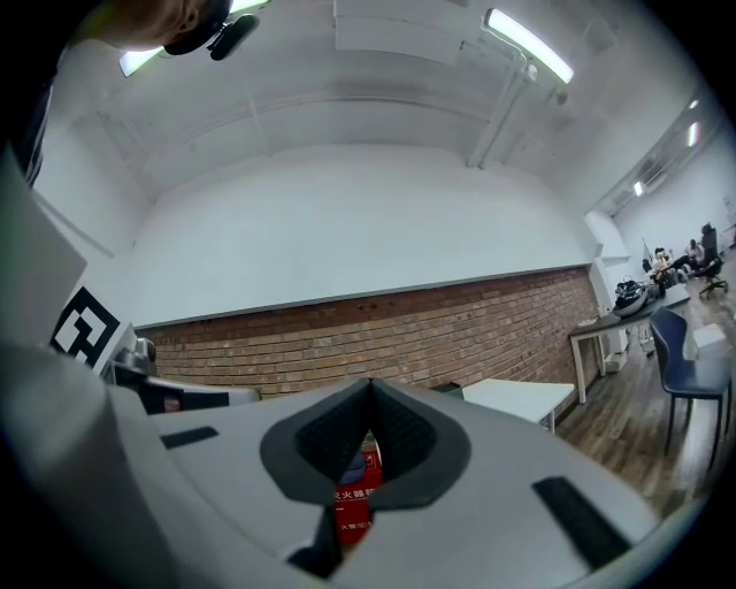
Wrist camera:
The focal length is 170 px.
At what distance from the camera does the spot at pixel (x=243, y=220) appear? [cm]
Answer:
Roughly 109.7 centimetres from the viewpoint.
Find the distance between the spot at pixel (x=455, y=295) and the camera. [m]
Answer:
Maybe 1.172 metres.
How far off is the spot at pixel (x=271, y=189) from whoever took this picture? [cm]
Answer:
121.9 centimetres from the camera.
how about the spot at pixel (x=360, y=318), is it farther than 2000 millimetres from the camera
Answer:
no
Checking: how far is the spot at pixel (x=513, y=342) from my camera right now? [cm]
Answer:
108.4 centimetres.
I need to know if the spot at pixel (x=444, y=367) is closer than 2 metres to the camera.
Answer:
yes
